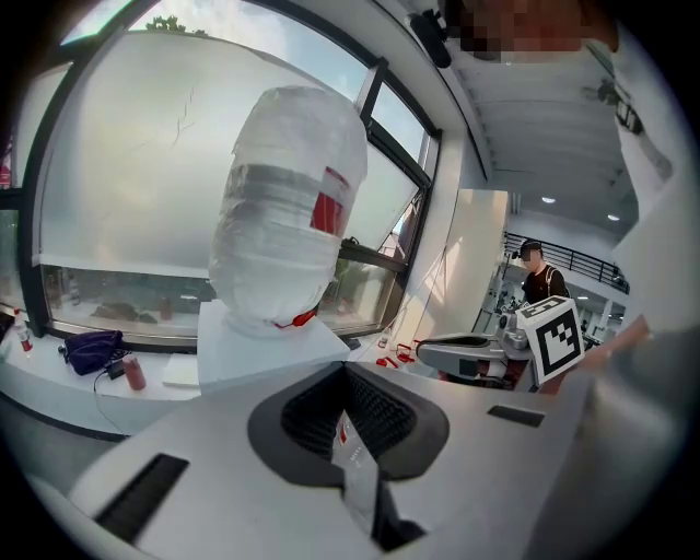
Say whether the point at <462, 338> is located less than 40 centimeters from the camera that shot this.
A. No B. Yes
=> B
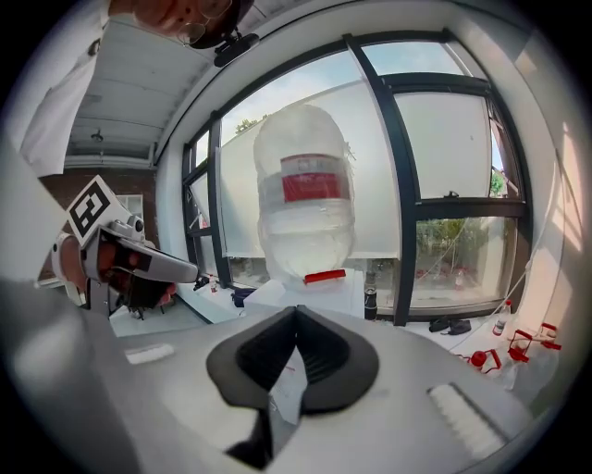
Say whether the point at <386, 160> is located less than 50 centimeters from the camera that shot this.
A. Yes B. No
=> B
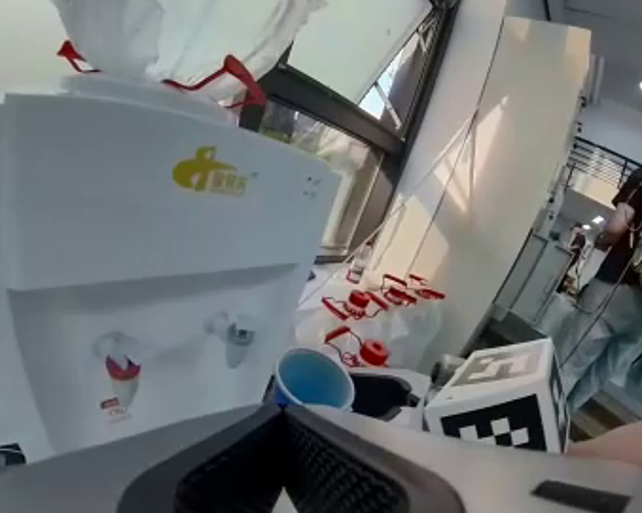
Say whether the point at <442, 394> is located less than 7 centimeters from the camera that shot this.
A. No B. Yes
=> A
